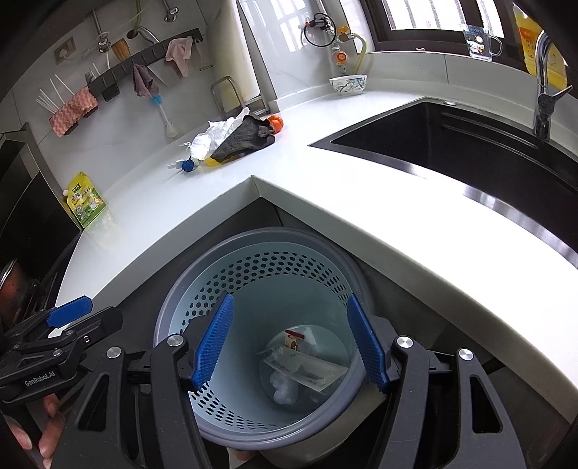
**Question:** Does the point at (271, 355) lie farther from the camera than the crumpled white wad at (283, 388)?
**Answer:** yes

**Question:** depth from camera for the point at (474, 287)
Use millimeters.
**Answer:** roughly 98 mm

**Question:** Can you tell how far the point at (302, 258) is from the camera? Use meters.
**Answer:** roughly 0.300 m

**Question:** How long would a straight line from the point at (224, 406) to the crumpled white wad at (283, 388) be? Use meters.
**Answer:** roughly 0.116 m

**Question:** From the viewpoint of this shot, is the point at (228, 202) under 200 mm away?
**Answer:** no

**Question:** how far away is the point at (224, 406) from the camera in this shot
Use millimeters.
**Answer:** roughly 229 mm

